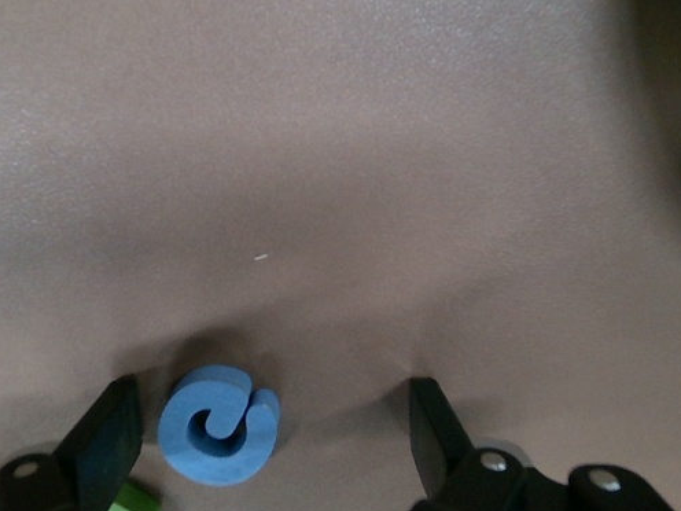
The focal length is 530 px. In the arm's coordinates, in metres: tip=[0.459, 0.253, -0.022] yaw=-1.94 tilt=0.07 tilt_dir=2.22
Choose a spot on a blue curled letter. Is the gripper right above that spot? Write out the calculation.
Blue curled letter: at (217, 430)
Where the gripper would land: (272, 393)
Gap right in the picture ≈ -0.012 m
Gap up in the picture ≈ 0.003 m
Picture right, in the arm's axes = (cos(yaw), sin(yaw)) = (cos(-1.94), sin(-1.94)) = (-0.361, -0.933)
Picture up, in the arm's axes = (-sin(yaw), cos(yaw)) = (0.933, -0.361)
Move = gap right × picture right + gap up × picture up = -0.012 × (-0.361, -0.933) + 0.003 × (0.933, -0.361) = (0.007, 0.010) m
New position = tip + move = (0.459, 0.253) + (0.007, 0.010) = (0.466, 0.263) m
Length of the move = √(0.007² + 0.010²) = 0.012 m
Lined up (within 0.02 m)? 0.012 < 0.02, so yes
